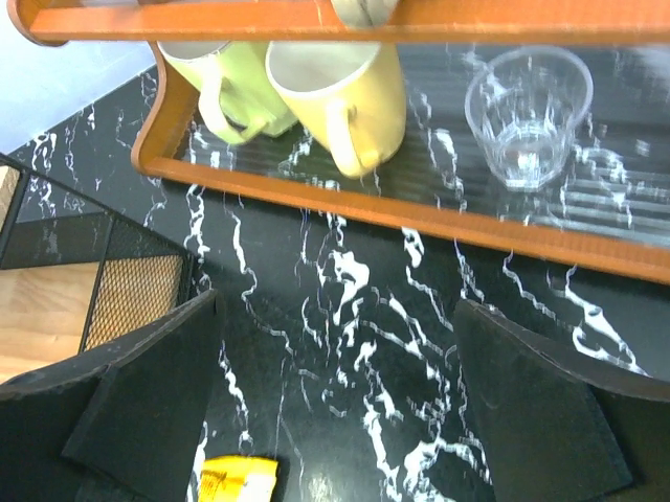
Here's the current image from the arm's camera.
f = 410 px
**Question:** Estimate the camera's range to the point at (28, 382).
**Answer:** 2.8 inches

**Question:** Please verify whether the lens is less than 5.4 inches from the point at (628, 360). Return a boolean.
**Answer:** false

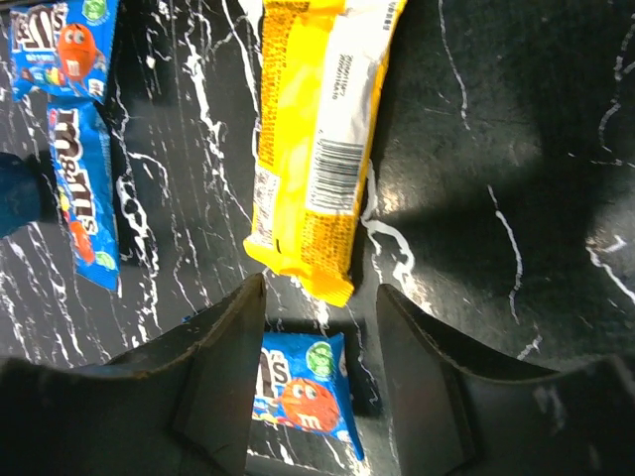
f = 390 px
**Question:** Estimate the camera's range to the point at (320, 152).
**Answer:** 6.2 inches

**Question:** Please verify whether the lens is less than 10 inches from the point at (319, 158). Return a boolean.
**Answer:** true

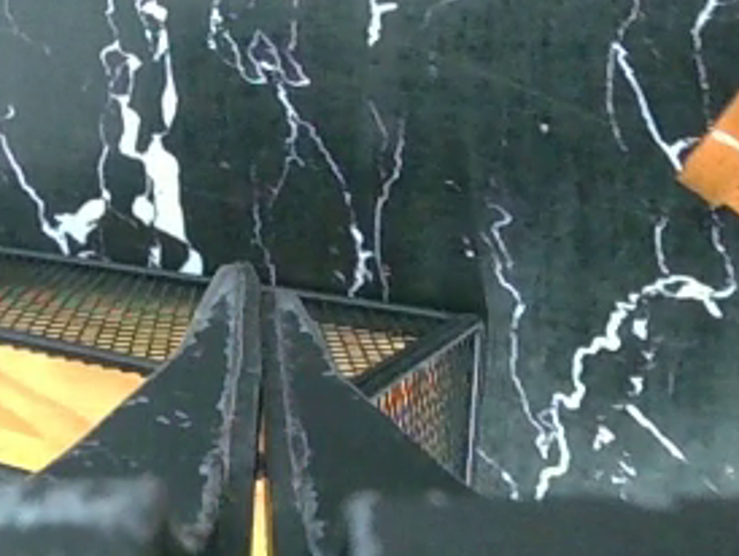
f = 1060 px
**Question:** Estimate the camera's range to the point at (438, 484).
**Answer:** 3.3 inches

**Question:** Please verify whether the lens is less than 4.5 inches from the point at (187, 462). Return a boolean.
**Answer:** true

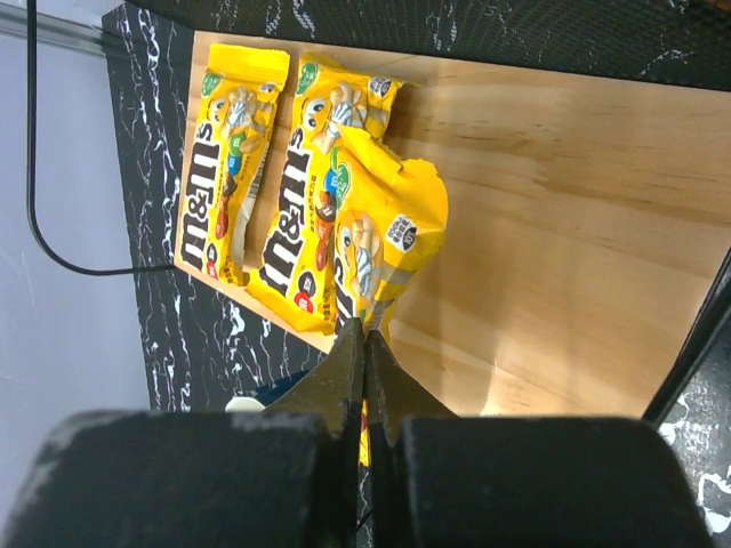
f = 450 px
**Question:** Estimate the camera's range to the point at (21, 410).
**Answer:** 24.0 inches

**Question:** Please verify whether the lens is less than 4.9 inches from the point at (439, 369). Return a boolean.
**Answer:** false

